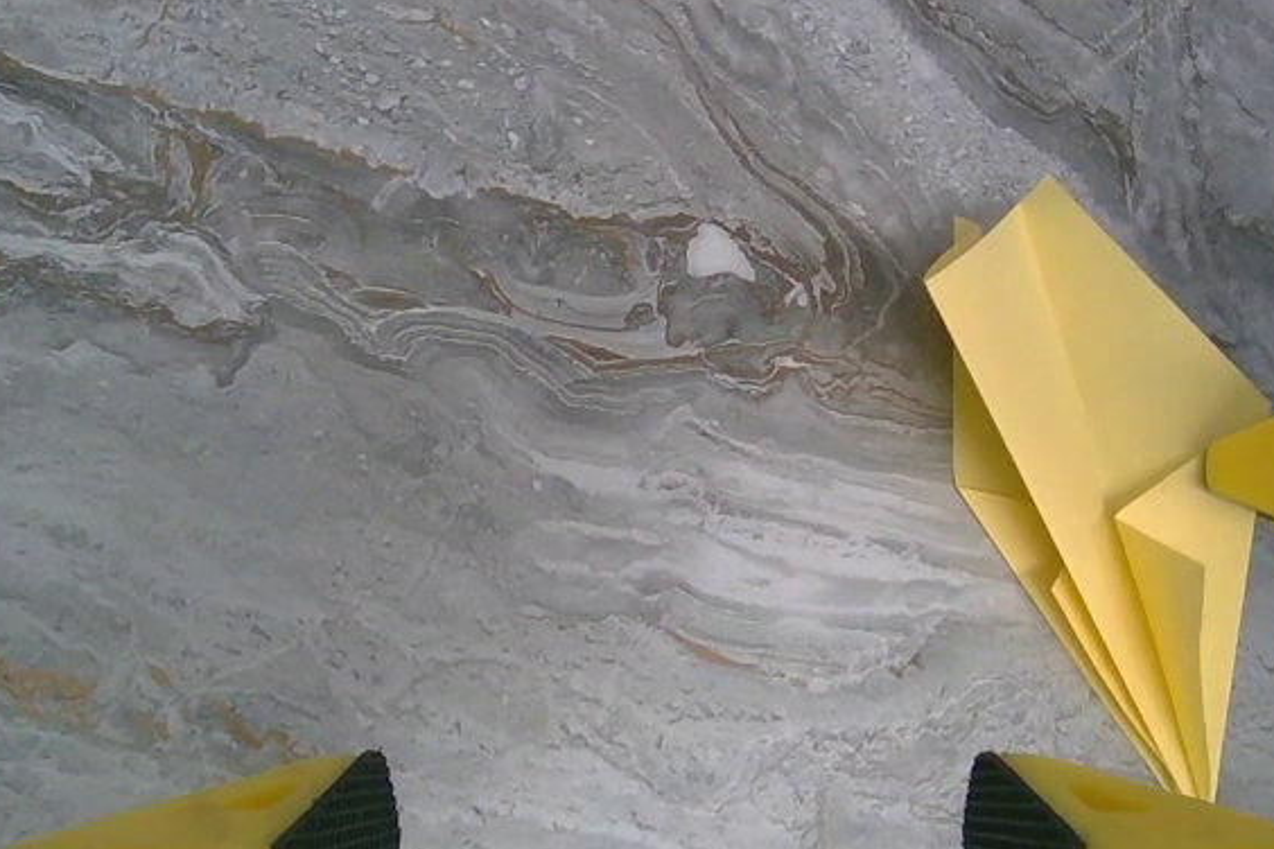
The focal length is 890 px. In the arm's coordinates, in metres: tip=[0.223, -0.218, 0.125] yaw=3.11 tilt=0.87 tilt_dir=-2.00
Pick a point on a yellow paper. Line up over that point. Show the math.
Yellow paper: at (1096, 396)
Going straight down, the gripper lands at: (465, 789)
Error right in the image: about 0.181 m
Error up in the image: about 0.115 m
Image right, in the arm's axes = (cos(yaw), sin(yaw)) = (cos(3.11), sin(3.11)) = (-1.000, 0.032)
Image up, in the arm's axes = (-sin(yaw), cos(yaw)) = (-0.032, -1.000)
Move = error right * image right + error up * image up = 0.181 * (-1.000, 0.032) + 0.115 * (-0.032, -1.000) = (-0.185, -0.109) m
Target = tip + move = (0.223, -0.218) + (-0.185, -0.109) = (0.038, -0.327) m
Distance to move = sqrt((-0.185)^2 + (-0.109)^2) = 0.215 m
Lined up before the move (within 0.02 m)? 0.215 >= 0.02, so no
